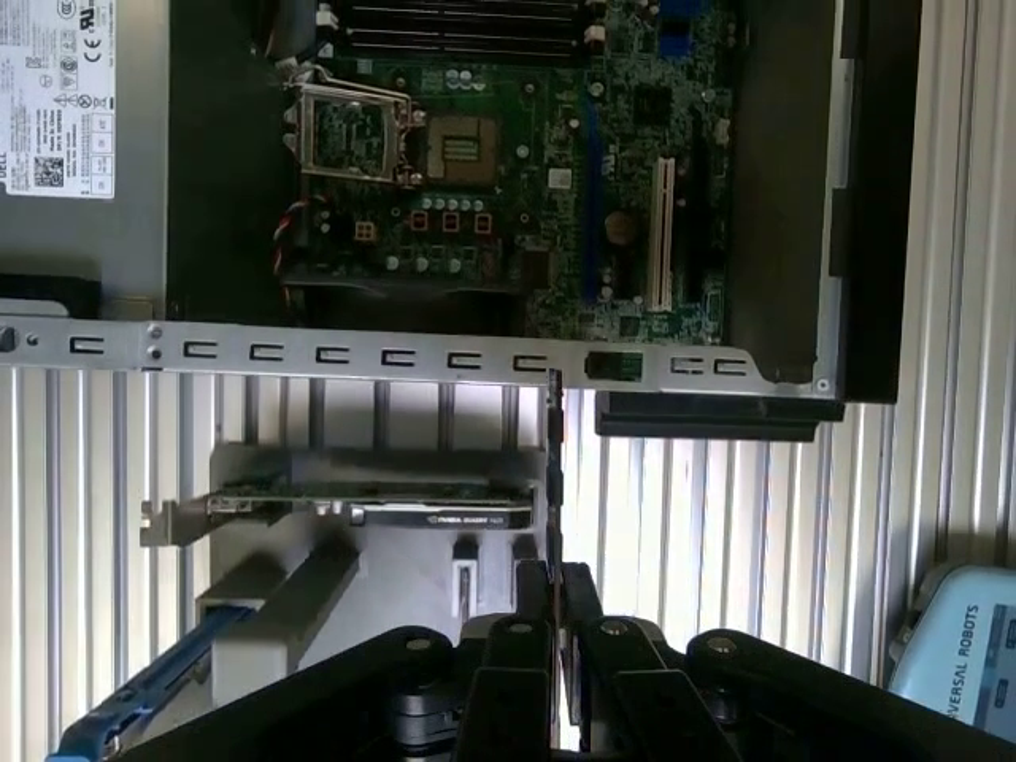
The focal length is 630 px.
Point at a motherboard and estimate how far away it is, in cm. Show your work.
Position in the image: (519, 162)
Edge pixels: (290, 147), (729, 175)
Span in the image = sqrt((729 - 290)^2 + (175 - 147)^2) = 440 px
Actual span: about 24.9 cm
Depth = focal length * actual span / span in the image = 630 * 24.9 / 440 = 35.7 cm
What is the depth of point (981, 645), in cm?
36.5
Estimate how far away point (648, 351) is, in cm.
21.3
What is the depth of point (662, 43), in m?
0.358
